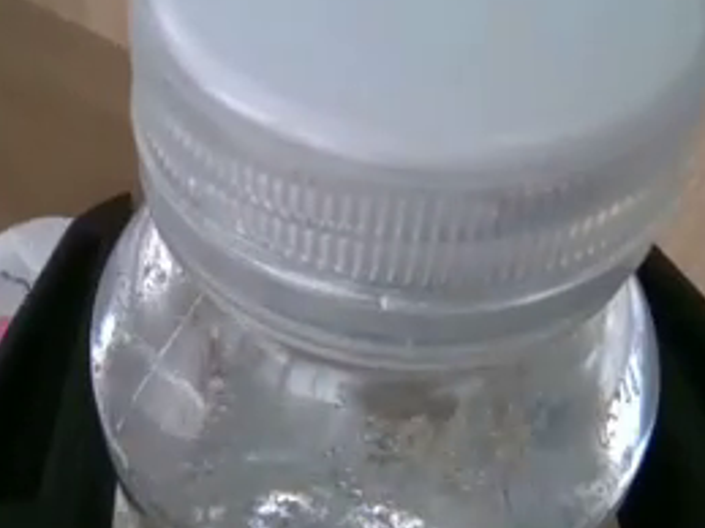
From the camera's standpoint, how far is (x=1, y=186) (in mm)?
501

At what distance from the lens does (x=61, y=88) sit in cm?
57.0

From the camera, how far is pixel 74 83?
57.7 cm

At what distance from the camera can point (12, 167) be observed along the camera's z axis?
20.23 inches

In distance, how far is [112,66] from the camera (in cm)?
59.3
